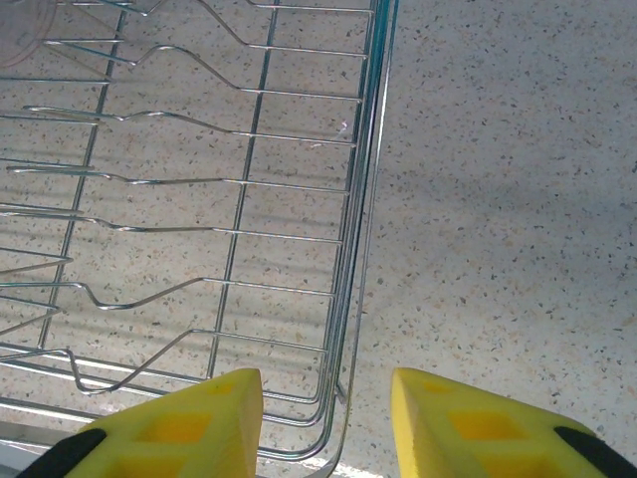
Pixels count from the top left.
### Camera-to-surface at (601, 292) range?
224 mm

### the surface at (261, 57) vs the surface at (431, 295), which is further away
the surface at (261, 57)

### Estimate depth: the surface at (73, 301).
265 mm

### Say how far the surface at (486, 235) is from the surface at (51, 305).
293 mm

